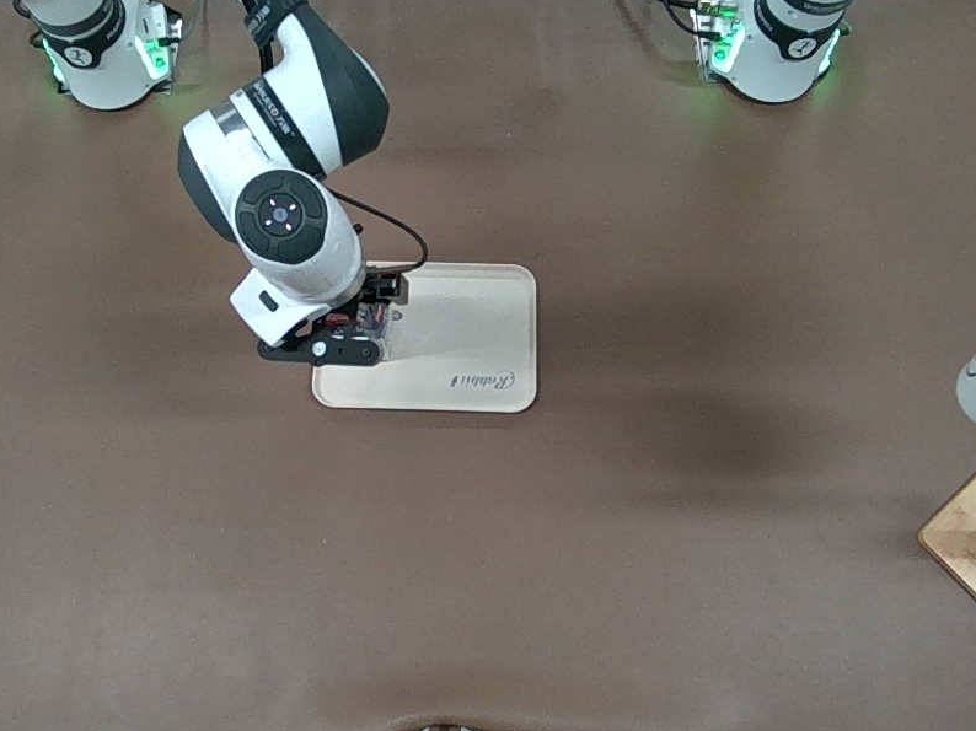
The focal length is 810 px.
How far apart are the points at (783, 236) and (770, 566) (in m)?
0.478
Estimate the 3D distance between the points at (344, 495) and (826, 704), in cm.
63.6
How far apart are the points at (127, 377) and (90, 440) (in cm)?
9.7
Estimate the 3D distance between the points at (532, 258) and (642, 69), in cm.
38.8
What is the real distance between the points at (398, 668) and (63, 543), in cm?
46.4
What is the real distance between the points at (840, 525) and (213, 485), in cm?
81.6
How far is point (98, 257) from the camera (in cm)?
119.9
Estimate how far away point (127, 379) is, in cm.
112.6
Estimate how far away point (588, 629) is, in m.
0.999
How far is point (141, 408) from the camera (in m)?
1.113
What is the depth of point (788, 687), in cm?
97.4
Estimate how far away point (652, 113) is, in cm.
126.0
